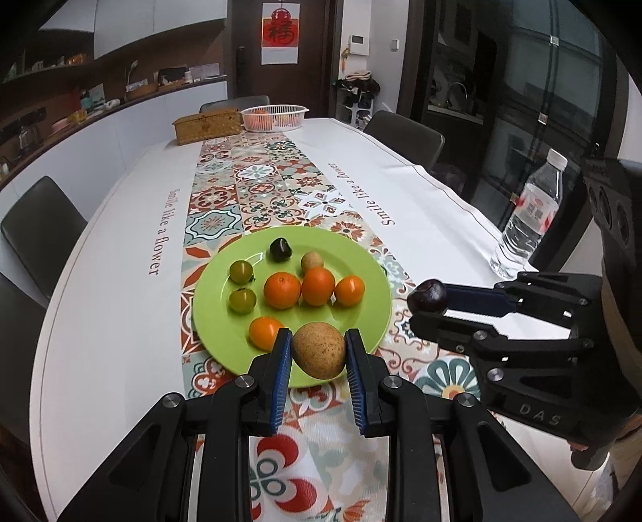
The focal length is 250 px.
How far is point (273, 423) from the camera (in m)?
0.066
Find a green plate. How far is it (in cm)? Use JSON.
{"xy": [221, 329], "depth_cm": 22.9}
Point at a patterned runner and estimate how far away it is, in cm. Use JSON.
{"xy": [317, 470], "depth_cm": 15.5}
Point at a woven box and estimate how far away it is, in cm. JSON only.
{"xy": [224, 122], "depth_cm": 73.4}
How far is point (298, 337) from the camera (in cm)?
11.0
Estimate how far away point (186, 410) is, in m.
0.064
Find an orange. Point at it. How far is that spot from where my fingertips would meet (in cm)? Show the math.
Where the fingertips would meet: pixel (317, 337), depth ≈ 13.1 cm
Orange: pixel (281, 288), depth ≈ 24.6 cm
Ahead = object depth - fingertip depth = 24.6 - 13.1 = 11.5 cm
Right of the fingertips ≈ -3.6 cm
Down from the fingertips ≈ -1.9 cm
Total distance = √(ahead² + right² + down²) = √(11.5² + (-3.6)² + (-1.9)²) = 12.2 cm
